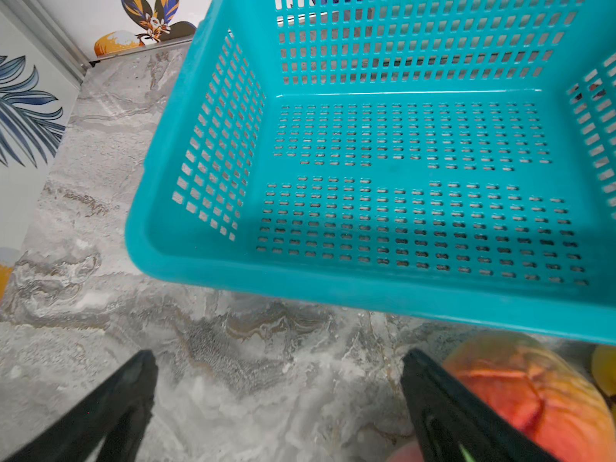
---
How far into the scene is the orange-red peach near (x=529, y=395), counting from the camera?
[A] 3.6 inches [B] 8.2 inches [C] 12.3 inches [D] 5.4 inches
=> D
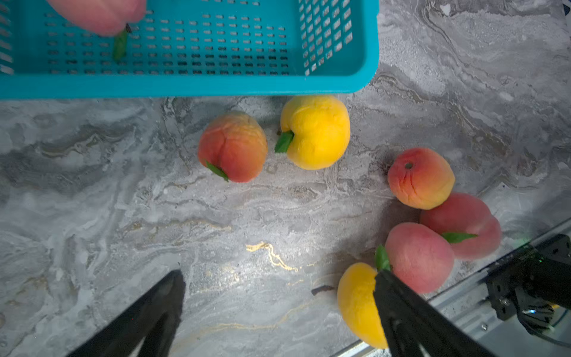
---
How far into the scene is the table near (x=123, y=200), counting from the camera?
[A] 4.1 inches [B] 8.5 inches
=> B
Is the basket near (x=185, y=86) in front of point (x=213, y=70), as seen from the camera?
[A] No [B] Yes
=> B
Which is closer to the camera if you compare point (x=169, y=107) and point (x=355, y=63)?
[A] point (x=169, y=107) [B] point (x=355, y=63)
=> B
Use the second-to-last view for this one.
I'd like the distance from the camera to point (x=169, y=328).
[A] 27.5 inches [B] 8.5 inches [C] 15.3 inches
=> B
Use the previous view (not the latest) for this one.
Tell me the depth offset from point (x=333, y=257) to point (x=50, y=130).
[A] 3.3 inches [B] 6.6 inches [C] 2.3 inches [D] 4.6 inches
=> D
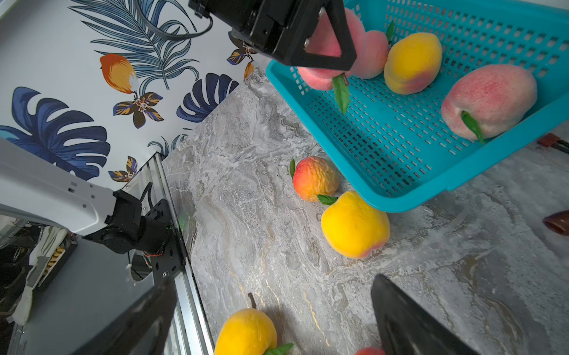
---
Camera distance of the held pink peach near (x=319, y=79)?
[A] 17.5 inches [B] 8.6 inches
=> B
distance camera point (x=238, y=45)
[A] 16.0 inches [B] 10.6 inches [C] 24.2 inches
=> C
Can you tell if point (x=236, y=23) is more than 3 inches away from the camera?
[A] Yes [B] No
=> A
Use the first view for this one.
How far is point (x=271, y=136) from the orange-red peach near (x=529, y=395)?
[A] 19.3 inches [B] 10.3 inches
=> B
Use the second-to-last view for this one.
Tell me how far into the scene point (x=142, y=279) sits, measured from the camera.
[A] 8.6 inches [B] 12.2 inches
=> A
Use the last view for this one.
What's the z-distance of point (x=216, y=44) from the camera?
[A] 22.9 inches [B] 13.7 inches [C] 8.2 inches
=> A
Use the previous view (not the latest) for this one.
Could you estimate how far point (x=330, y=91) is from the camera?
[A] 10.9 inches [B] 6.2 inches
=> B
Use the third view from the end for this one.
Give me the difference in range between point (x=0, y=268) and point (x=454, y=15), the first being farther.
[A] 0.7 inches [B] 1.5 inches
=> B
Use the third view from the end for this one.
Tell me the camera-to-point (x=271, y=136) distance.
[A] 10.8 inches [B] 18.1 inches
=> A
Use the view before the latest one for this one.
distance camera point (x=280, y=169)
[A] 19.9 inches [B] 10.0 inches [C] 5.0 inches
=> B
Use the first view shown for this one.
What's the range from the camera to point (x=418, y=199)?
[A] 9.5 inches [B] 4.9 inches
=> A
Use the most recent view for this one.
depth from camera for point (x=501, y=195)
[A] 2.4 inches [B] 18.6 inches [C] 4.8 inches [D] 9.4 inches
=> D
